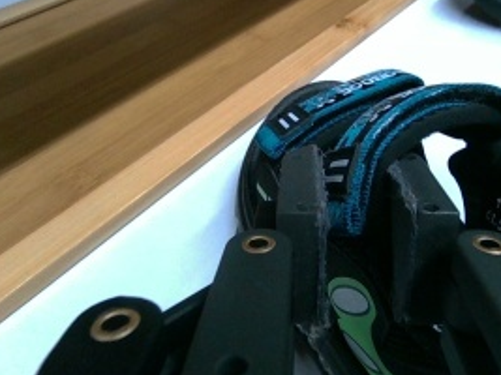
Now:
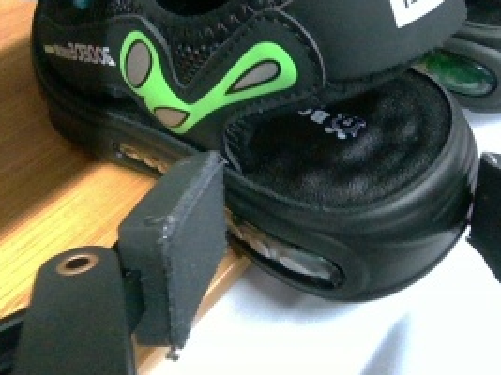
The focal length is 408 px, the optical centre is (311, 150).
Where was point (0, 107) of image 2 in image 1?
[58, 73]
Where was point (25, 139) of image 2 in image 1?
[75, 89]
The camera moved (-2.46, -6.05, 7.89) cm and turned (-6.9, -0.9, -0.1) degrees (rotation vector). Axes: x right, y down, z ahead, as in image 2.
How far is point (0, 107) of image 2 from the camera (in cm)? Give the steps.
Same point in image 1: (58, 73)
Lens distortion: small
Without the rotation = (58, 73) rotated by (6.9, 0.9, 0.1) degrees = (59, 21)
Disparity in y = 21 - 107 = -86 px
Pixels from centre = 21 - 150 = -129 px
Depth = (focal length * move down - pixels from centre * move ahead) / disparity = (408 * (-6.05) - (-129) * 7.89) / (-86) = (-2468.4 - (-1017.81)) / (-86) = -1450.59 / (-86) = 16.9 cm
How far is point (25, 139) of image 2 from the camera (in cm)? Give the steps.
Same point in image 1: (75, 89)
Lens distortion: small
Without the rotation = (75, 89) rotated by (6.9, 0.9, 0.1) degrees = (78, 38)
Disparity in y = 38 - 139 = -101 px
Pixels from centre = 38 - 150 = -112 px
Depth = (focal length * move down - pixels from centre * move ahead) / disparity = (408 * (-6.05) - (-112) * 7.89) / (-101) = (-2468.4 - (-883.68)) / (-101) = -1584.72 / (-101) = 15.7 cm
